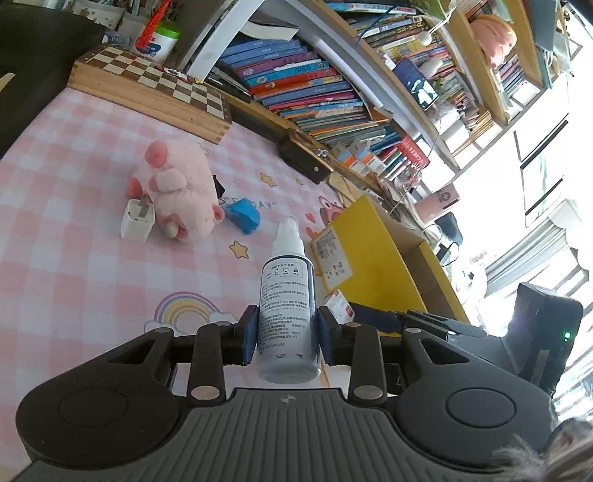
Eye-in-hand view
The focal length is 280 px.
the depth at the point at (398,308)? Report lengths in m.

0.291 metres.

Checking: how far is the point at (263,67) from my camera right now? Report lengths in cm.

It's 54.2 centimetres away.

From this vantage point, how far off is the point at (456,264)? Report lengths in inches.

69.0 inches.

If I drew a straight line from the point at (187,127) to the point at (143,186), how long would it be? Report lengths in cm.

About 20.6 centimetres.

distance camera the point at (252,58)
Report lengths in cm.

Depth: 51.9 centimetres.

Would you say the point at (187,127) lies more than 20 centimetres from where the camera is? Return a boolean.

True

